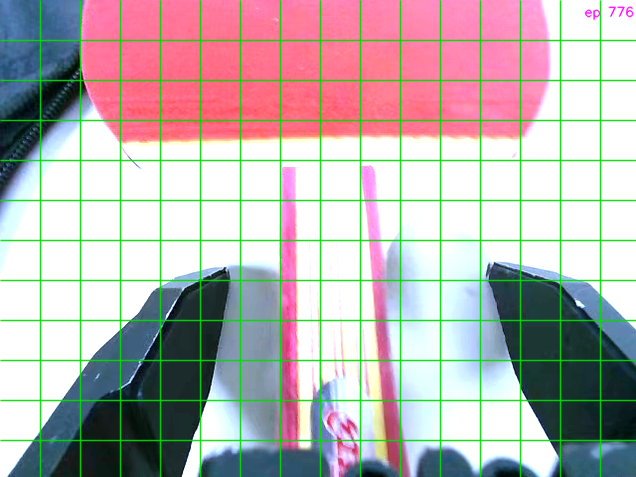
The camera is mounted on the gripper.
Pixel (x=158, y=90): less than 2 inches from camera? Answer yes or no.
no
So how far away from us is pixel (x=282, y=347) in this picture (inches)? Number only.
3.4
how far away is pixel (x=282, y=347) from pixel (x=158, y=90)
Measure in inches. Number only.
3.2
